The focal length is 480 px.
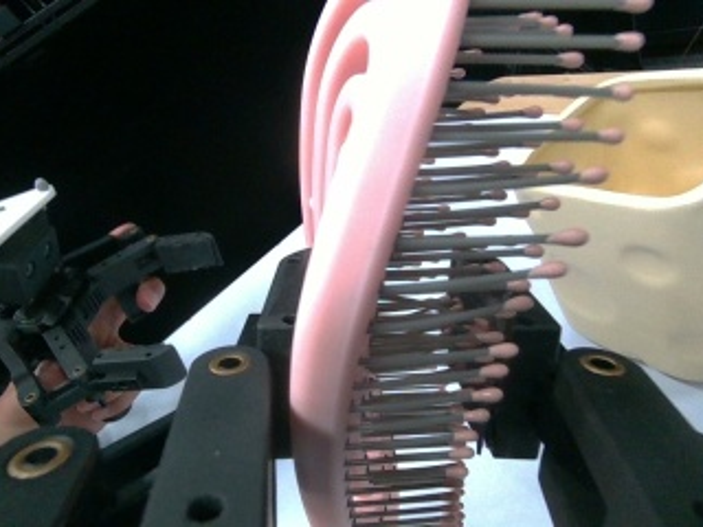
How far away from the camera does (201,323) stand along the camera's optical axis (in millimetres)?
487

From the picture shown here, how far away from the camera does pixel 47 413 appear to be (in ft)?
0.789

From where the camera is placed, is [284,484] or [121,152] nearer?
[284,484]

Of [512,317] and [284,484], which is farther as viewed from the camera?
[284,484]

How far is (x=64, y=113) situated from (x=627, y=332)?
3.482ft

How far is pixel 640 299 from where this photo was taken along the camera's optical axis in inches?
7.51

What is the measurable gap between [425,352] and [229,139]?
113.1 cm

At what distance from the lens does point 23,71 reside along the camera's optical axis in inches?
34.62

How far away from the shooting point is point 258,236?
124.5cm

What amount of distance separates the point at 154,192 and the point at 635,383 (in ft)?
3.755

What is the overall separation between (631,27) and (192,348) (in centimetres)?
149.1

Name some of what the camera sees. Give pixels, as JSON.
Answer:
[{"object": "brush", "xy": [359, 220]}]

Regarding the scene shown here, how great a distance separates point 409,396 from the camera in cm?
7.8

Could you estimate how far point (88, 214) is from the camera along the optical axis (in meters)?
1.034

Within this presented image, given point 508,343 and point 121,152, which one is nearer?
point 508,343

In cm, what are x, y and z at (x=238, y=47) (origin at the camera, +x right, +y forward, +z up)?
(-25.2, 105.5, 48.3)

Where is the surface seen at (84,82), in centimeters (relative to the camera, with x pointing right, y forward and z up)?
(-53.5, 93.7, 36.4)

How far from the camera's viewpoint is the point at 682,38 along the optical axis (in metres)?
1.325
